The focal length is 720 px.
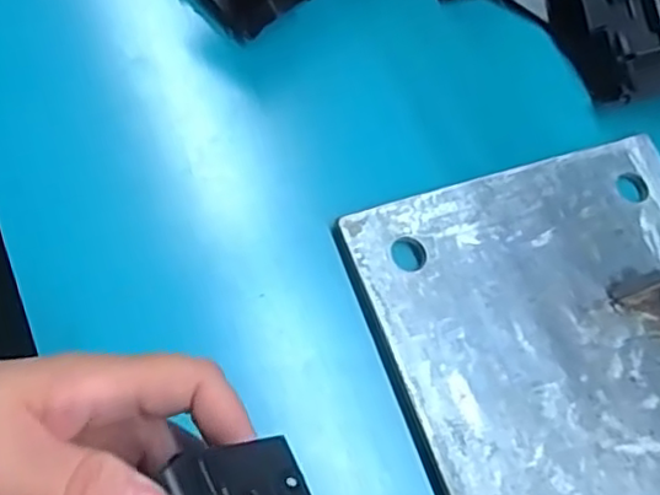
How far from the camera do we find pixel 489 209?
39.0cm

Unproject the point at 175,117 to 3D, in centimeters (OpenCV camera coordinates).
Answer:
(-8.4, -7.0, 37.6)

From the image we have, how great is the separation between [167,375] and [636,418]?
0.249 m

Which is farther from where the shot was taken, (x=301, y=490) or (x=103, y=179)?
(x=103, y=179)

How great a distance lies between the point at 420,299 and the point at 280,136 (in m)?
0.112

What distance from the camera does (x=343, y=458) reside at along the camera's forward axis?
1.116ft

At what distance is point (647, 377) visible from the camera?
375mm

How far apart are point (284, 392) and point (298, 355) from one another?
18 millimetres

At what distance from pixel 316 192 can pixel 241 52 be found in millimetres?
94

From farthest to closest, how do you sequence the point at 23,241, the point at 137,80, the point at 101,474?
1. the point at 137,80
2. the point at 23,241
3. the point at 101,474

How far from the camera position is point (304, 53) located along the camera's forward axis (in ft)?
1.323

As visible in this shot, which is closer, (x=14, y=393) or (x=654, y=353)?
(x=14, y=393)

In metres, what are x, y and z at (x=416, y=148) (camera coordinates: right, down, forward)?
(0.046, -0.055, 0.395)

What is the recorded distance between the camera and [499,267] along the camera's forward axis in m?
0.378

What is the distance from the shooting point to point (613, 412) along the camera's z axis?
0.366 meters

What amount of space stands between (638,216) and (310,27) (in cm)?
20.6

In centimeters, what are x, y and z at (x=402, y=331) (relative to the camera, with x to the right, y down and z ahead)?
(3.3, 3.9, 35.3)

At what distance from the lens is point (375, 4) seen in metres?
0.424

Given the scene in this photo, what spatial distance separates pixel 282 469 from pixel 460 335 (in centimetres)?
17.5

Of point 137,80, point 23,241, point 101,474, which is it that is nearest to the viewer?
point 101,474

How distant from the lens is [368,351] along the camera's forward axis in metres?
0.355

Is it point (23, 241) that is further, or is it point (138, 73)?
point (138, 73)

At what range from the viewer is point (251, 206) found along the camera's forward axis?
14.39 inches
